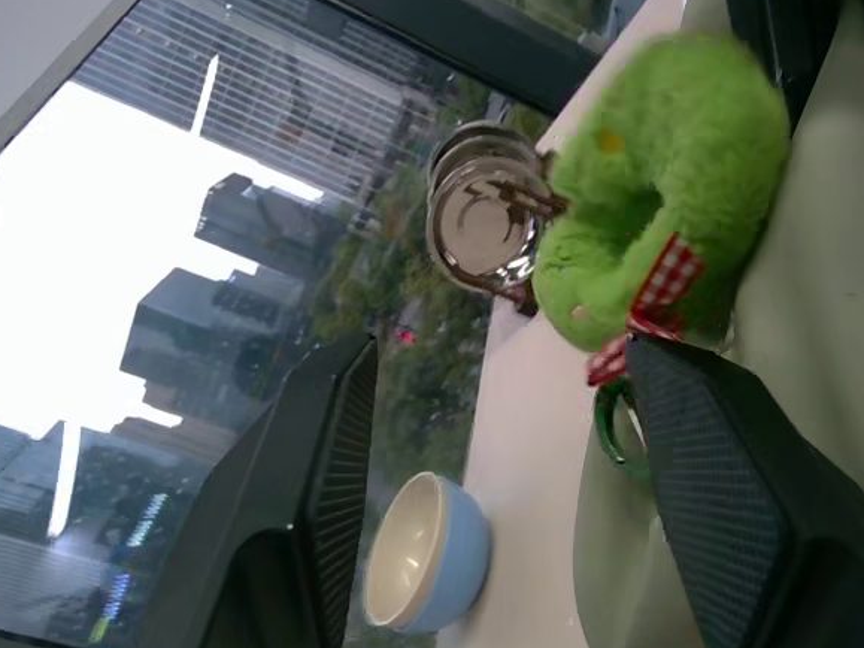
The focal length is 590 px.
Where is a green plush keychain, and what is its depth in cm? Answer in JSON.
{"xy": [681, 150], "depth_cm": 9.1}
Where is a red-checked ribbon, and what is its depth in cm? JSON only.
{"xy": [678, 266], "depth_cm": 9.6}
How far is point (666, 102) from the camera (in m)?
0.09
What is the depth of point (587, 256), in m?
0.12
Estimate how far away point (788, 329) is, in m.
0.09
